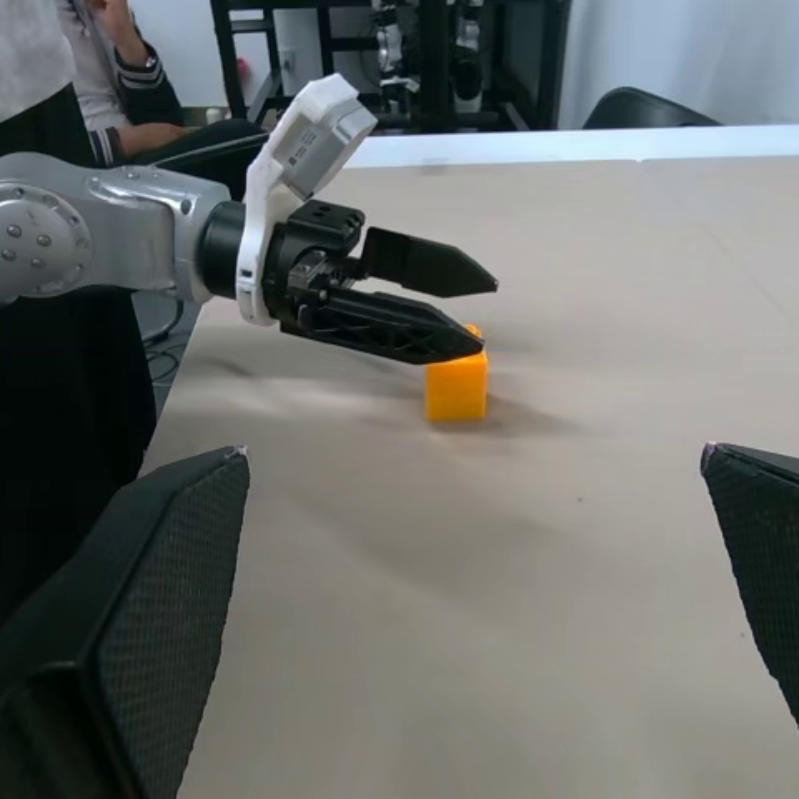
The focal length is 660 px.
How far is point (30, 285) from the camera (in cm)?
28.8
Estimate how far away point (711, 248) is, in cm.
49.6
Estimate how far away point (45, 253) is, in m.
0.28
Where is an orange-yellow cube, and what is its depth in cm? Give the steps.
Pixel: (453, 382)
Endpoints: (426, 386), (486, 386)
Size in pixels = 486 - 426 = 60 px
Actual size ≈ 2.9 cm
Distance = focal length × actual size / size in pixels = 660 × 2.9 / 60 = 31.9 cm
